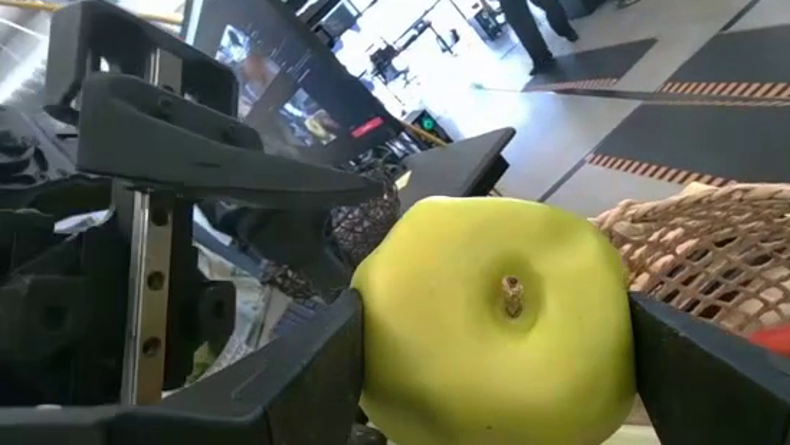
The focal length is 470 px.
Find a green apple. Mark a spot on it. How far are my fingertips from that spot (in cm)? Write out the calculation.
Where the fingertips would meet: pixel (501, 309), depth ≈ 10.9 cm
Green apple: pixel (500, 382), depth ≈ 9.3 cm
Ahead = object depth - fingertip depth = 9.3 - 10.9 = -1.6 cm
Right of the fingertips ≈ -0.2 cm
Down from the fingertips ≈ 1.2 cm
Distance = sqrt(ahead^2 + right^2 + down^2) = sqrt((-1.6)^2 + (-0.2)^2 + 1.2^2) = 2.0 cm
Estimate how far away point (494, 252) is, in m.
0.104
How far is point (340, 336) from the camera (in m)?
0.083
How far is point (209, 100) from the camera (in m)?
0.174
